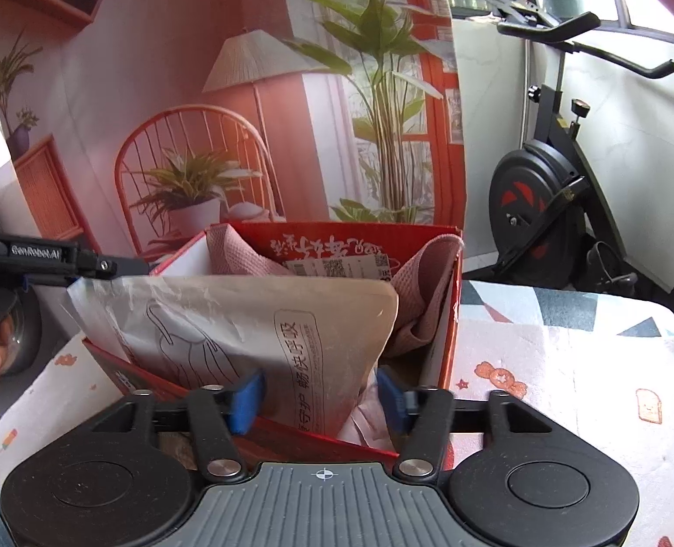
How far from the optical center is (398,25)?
0.587 meters

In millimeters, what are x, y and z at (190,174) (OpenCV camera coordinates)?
(-350, -244, 708)

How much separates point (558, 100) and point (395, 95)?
465 mm

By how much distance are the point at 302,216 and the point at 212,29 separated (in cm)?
52.6

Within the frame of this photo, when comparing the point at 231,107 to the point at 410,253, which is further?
the point at 231,107

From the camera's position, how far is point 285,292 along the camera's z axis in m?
0.139

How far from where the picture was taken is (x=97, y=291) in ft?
0.659

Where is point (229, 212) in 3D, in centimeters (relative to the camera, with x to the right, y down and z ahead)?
(-26.8, -15.5, 77.9)

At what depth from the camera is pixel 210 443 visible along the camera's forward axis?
0.201ft

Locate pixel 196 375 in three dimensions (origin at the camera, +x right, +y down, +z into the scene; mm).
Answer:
(-78, 56, 163)

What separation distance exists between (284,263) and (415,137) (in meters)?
0.546

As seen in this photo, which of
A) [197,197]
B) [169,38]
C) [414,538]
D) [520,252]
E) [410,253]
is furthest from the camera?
[520,252]

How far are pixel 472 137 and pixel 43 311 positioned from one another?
194.4 cm

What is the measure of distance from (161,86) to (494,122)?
1106 mm

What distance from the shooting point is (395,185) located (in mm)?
802

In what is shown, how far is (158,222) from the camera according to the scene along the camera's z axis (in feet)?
2.472

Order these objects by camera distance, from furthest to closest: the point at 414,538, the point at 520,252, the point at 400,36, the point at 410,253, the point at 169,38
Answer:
the point at 520,252, the point at 400,36, the point at 169,38, the point at 410,253, the point at 414,538

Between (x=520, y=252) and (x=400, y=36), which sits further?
(x=520, y=252)

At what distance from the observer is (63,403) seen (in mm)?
325

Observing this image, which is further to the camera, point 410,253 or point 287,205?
point 287,205

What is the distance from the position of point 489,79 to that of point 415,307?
3.691 feet

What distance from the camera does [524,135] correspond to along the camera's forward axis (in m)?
1.046

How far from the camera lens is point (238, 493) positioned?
4.7cm
